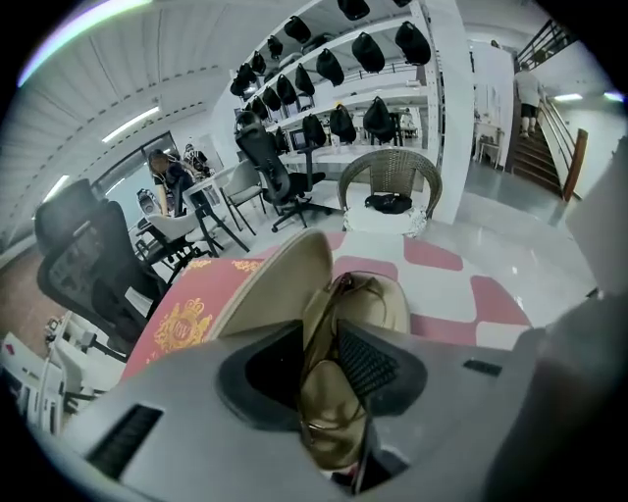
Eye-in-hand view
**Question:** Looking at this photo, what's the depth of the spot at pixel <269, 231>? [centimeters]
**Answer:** 167.7 centimetres

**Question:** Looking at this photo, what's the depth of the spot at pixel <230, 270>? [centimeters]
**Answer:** 16.2 centimetres

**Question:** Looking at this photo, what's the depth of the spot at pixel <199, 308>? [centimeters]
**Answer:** 12.7 centimetres

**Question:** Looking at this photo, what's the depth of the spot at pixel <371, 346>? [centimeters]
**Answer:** 7.1 centimetres

